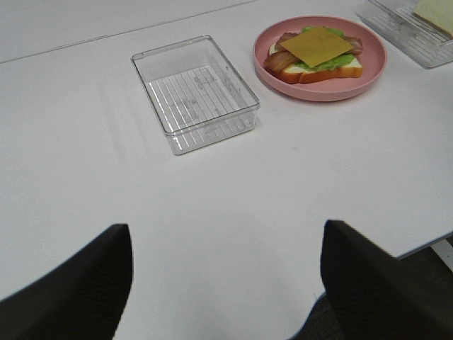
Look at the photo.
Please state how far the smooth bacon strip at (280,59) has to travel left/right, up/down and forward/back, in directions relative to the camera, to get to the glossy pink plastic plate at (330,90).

Right by 2.9 inches / down by 2.0 inches / back by 0.6 inches.

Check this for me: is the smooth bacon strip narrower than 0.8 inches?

No.

